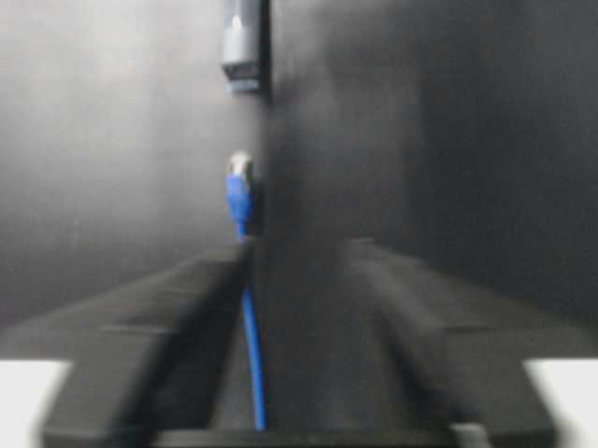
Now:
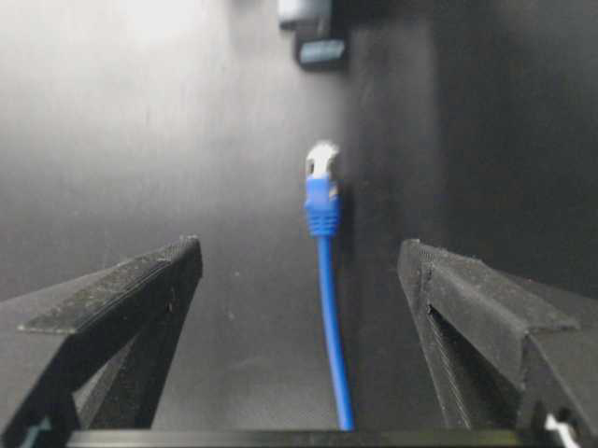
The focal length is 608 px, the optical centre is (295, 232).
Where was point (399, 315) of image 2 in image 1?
[299, 281]
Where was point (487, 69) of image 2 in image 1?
[368, 99]
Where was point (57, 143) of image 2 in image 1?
[36, 153]
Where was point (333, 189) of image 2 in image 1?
[248, 185]
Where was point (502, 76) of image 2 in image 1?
[379, 104]
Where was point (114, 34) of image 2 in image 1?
[84, 70]
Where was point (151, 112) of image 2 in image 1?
[112, 130]
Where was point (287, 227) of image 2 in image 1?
[215, 216]
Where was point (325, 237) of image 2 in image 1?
[241, 223]
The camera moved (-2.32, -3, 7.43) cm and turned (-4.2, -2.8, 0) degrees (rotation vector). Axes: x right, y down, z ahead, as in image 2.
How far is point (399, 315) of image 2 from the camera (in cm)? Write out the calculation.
In image 1: (299, 281)
Lens distortion: small
Corrected for the turn = (299, 281) rotated by (4.2, 2.8, 0) degrees = (329, 236)
Shift in y = 236 − 315 = -79 px
Pixels from centre = 236 − 232 = 4 px
Depth = (focal length × move down − pixels from centre × move ahead) / shift = (608 × (-3) − 4 × 7.43) / (-79) = (-1824 − 29.72) / (-79) = -1853.72 / (-79) = 23.5 cm
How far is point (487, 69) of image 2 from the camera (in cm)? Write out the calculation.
In image 1: (368, 99)
Lens distortion: small
Corrected for the turn = (368, 99) rotated by (4.2, 2.8, 0) degrees = (400, 50)
Shift in x = 400 − 487 = -87 px
Pixels from centre = 400 − 295 = 105 px
Depth = (focal length × move right − pixels from centre × move ahead) / shift = (608 × (-2.32) − 105 × 7.43) / (-87) = (-1410.56 − 780.15) / (-87) = -2190.71 / (-87) = 25.2 cm
